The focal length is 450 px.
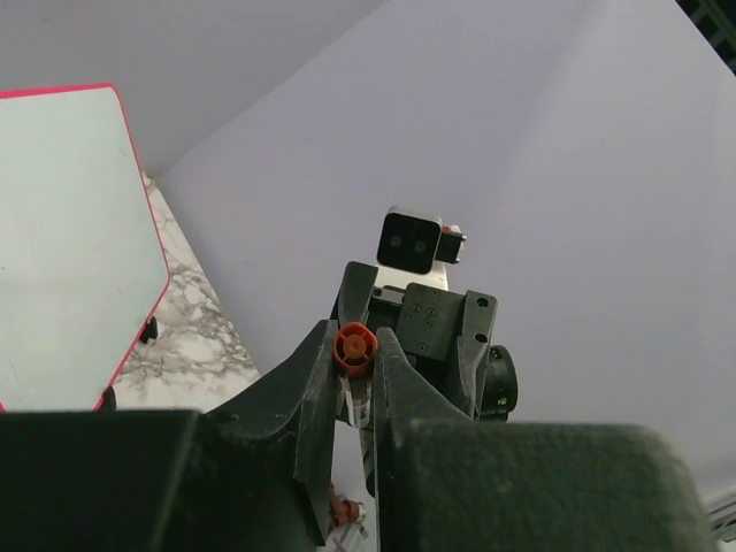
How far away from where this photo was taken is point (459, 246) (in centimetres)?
31.8

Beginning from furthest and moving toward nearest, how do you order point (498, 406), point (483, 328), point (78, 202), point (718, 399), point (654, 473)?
1. point (718, 399)
2. point (78, 202)
3. point (498, 406)
4. point (483, 328)
5. point (654, 473)

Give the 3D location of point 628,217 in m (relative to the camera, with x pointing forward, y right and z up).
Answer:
(0.749, 0.431, 0.107)

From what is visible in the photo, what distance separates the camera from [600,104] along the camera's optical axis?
75.5 centimetres

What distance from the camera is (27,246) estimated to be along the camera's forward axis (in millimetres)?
381

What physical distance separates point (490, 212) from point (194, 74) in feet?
1.808

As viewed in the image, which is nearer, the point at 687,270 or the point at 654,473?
the point at 654,473

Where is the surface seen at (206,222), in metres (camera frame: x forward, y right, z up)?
(0.917, -0.336, 0.120)

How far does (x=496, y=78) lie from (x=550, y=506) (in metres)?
0.873

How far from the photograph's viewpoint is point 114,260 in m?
0.541

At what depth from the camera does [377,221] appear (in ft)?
2.762

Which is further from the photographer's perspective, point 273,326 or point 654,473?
point 273,326

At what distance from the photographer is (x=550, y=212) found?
77.6cm

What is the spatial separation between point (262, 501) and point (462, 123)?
2.734 ft

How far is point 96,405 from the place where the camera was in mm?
456

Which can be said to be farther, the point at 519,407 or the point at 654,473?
the point at 519,407

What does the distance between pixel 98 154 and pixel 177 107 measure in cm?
29.5

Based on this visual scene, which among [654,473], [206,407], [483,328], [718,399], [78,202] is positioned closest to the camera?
[654,473]

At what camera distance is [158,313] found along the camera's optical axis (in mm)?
692

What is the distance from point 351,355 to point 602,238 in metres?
0.753

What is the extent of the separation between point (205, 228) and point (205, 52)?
33.8 centimetres

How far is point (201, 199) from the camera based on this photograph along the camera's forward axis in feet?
3.012

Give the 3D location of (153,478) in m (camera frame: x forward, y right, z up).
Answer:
(0.032, -0.016, -0.014)
